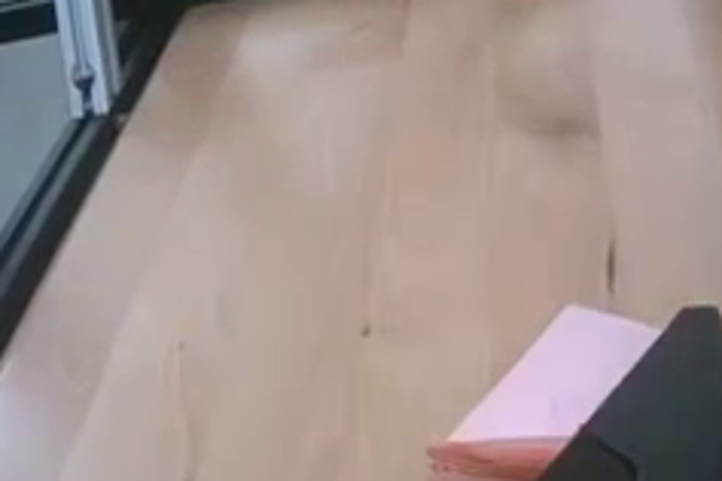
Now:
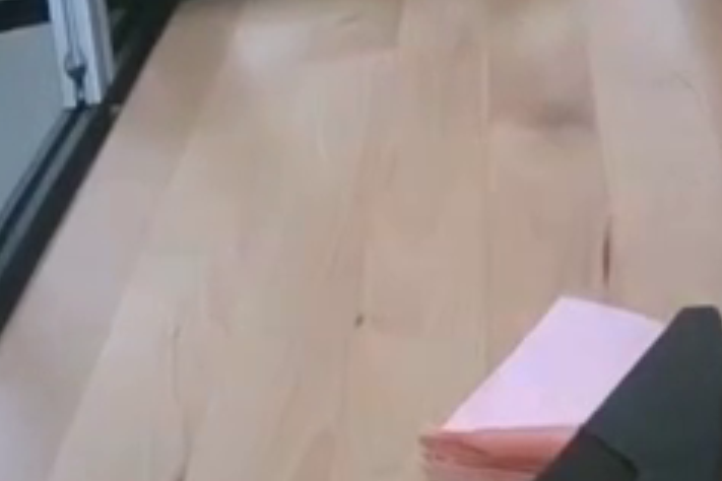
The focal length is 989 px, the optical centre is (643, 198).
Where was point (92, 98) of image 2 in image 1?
[99, 109]
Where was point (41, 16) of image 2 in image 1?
[48, 27]
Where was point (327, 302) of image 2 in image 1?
[333, 313]
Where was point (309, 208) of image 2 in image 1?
[314, 218]
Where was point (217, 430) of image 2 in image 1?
[224, 441]
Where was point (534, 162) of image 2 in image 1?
[539, 172]
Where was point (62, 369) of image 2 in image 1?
[69, 380]
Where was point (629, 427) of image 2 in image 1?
on the gripper
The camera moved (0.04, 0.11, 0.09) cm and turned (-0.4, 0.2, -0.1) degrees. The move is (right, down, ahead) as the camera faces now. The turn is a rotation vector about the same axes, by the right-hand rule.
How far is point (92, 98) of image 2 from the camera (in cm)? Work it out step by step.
Match in image 1: (99, 109)
Lens distortion: small
With the camera's turn undone = (99, 109) rotated by (0.4, -0.2, 0.1) degrees = (94, 101)
Shift in y = 101 - 98 = 3 px, too small to triangulate
Depth by eye: about 48.3 cm
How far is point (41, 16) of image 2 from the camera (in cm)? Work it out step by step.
Match in image 1: (48, 27)
Lens distortion: small
With the camera's turn undone = (48, 27) rotated by (0.4, -0.2, 0.1) degrees = (43, 18)
Shift in x = 43 - 41 = 2 px, too small to triangulate
Depth by eye: about 56.7 cm
